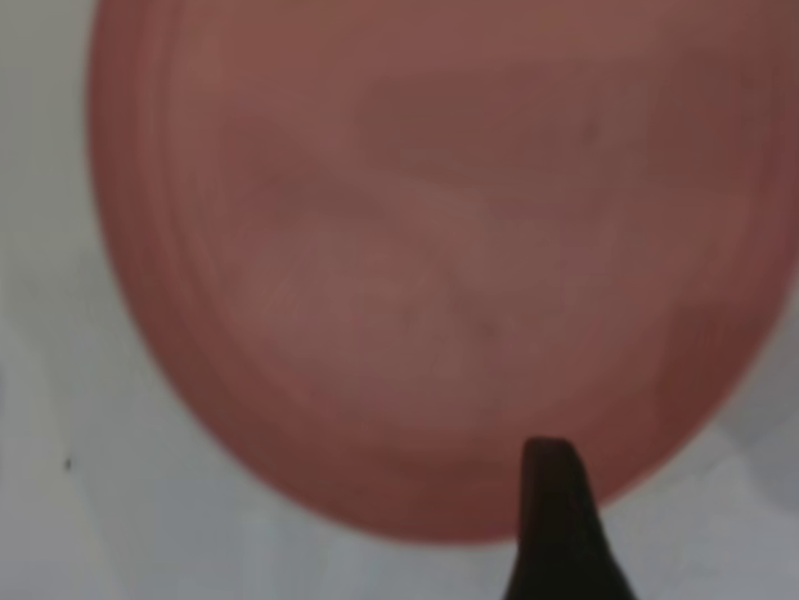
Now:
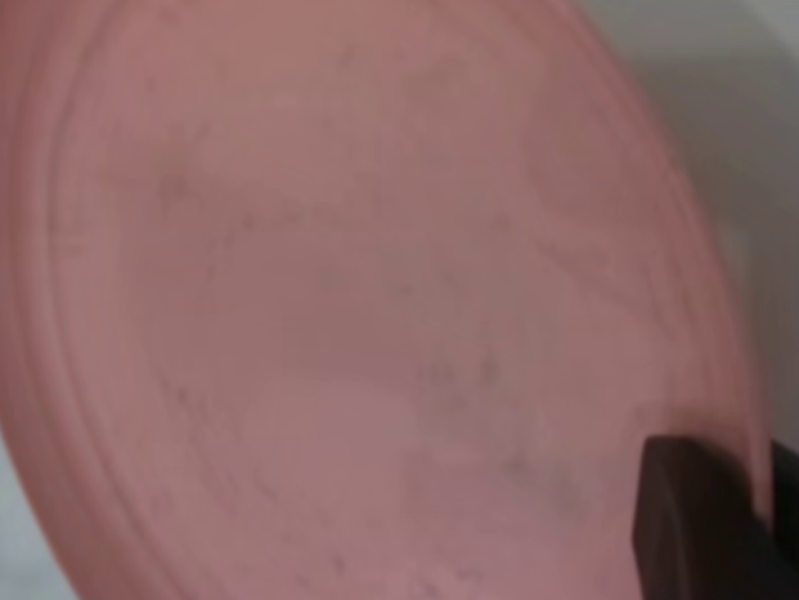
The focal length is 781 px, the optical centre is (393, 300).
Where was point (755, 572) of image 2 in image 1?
on the gripper
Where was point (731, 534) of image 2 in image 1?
on the gripper
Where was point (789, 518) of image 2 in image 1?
on the gripper
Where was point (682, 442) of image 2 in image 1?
on the gripper
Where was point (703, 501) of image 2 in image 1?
on the gripper
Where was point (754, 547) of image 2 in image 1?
on the gripper
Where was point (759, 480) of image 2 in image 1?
on the gripper
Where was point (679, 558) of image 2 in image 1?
on the gripper
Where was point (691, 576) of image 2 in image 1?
on the gripper
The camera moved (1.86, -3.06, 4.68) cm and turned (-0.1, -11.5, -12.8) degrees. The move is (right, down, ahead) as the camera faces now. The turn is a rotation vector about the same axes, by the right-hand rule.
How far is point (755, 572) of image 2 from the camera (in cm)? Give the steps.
Match in image 1: it moves with the camera, so can't triangulate
Depth by eye ≈ 8.8 cm
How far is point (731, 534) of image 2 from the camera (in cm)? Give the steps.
Match in image 1: it moves with the camera, so can't triangulate
Depth by eye ≈ 9.5 cm
